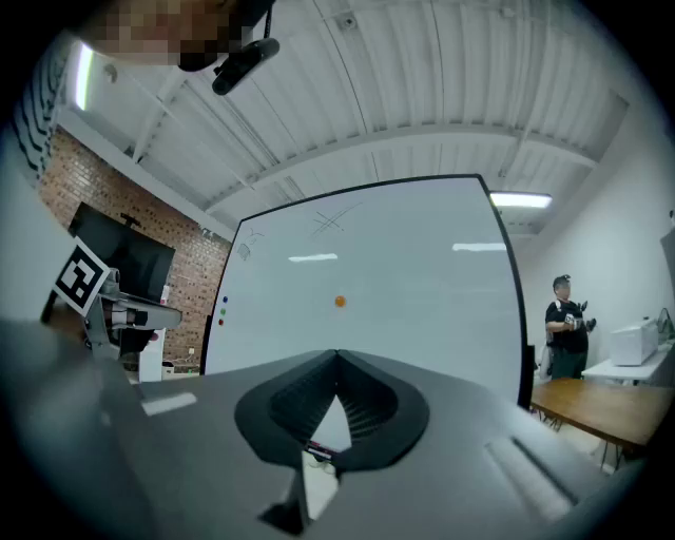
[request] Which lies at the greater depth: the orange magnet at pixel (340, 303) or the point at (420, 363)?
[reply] The orange magnet at pixel (340, 303).
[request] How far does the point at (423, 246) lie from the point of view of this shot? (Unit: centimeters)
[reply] About 42.8 centimeters.
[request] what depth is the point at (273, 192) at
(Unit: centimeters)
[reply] About 255.4 centimeters.
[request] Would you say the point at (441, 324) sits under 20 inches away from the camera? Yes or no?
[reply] Yes.
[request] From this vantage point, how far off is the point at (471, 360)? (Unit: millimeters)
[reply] About 271 millimeters.
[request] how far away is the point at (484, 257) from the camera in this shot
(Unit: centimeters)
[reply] About 34.6 centimeters.
